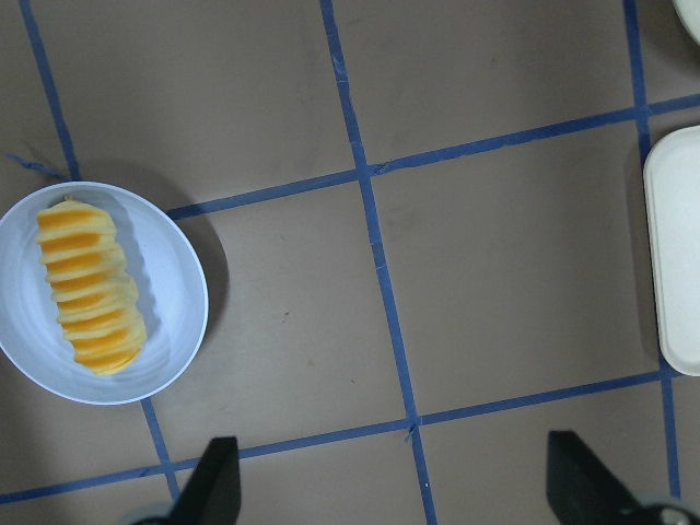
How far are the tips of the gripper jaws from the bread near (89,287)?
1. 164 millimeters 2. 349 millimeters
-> 2
